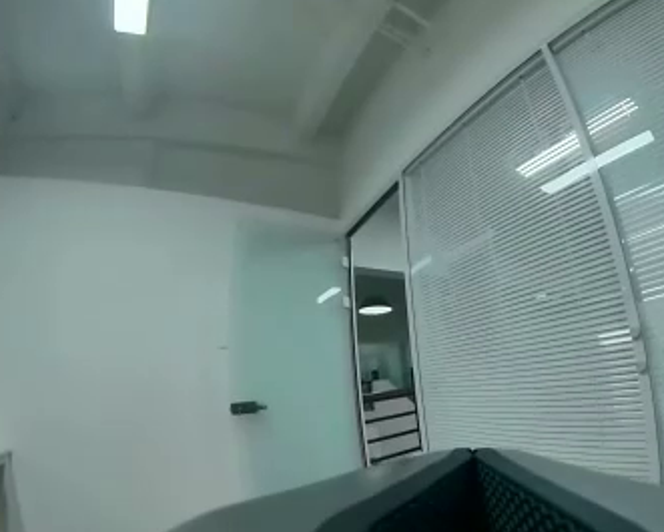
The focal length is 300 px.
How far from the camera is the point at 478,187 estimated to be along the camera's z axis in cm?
125.3

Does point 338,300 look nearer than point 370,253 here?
Yes

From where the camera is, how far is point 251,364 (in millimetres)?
2123

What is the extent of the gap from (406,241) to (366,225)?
801 millimetres

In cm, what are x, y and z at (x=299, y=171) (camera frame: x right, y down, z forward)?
(-32.0, -86.4, 291.2)

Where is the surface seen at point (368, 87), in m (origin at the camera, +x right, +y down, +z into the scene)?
(0.223, -1.589, 2.567)

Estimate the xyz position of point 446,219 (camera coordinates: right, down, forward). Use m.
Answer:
(0.555, -0.242, 1.443)

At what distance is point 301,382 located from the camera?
217.3 cm

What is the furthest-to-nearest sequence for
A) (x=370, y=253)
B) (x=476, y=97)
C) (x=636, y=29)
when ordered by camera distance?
(x=370, y=253) > (x=476, y=97) > (x=636, y=29)

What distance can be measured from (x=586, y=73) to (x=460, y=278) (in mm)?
1016

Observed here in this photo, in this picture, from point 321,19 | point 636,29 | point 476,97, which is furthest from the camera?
point 321,19

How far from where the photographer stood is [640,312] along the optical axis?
1.740ft

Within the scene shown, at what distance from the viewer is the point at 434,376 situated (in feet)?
4.532

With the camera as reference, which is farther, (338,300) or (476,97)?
(338,300)

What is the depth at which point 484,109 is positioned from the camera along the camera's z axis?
4.138 feet

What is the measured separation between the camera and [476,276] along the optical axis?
120.4 centimetres

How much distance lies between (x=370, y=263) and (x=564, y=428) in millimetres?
2510

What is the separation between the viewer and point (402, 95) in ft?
6.637

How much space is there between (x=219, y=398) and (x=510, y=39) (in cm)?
261.9

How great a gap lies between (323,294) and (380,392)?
0.986m

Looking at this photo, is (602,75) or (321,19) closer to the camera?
(602,75)

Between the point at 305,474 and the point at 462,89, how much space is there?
260.5 centimetres

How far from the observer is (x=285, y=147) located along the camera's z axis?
9.635 feet
